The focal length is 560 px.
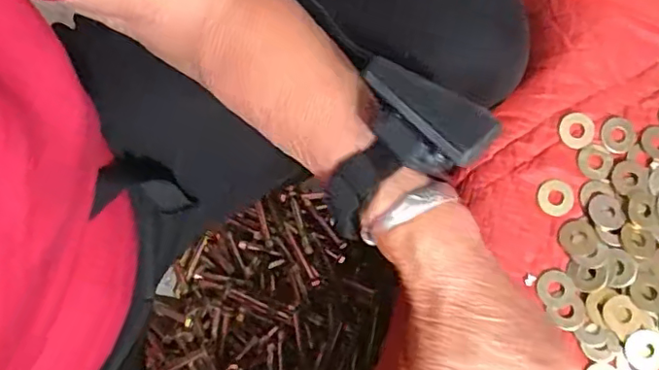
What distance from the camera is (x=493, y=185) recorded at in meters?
0.376

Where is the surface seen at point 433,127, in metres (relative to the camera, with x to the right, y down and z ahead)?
(0.050, -0.027, 0.262)

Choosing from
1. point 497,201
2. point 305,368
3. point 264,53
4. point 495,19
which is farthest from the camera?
point 305,368

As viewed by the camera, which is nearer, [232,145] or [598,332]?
[598,332]

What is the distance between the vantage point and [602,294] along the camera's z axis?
350 millimetres

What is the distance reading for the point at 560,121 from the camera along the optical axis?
376 millimetres

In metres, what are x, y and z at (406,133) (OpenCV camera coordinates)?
(0.038, -0.025, 0.269)

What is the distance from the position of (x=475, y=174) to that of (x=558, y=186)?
0.056 meters

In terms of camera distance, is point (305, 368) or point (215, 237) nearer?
point (305, 368)

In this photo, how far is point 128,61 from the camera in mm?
384

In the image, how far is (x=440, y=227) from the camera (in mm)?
278

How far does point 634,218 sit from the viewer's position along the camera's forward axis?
14.12 inches

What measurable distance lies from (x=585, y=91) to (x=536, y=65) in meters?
0.039

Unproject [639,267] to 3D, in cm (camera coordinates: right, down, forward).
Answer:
(20.1, 5.4, 35.0)

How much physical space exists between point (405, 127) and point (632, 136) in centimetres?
20.3

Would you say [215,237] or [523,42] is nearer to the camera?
[523,42]

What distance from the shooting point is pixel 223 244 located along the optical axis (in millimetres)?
801

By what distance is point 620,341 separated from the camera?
0.344m

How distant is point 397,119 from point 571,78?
0.180 meters

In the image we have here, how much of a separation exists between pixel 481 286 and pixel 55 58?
225mm

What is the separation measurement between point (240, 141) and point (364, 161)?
0.490 ft

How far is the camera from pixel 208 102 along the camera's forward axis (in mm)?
396

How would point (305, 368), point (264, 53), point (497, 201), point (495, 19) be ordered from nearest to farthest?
point (264, 53) < point (495, 19) < point (497, 201) < point (305, 368)
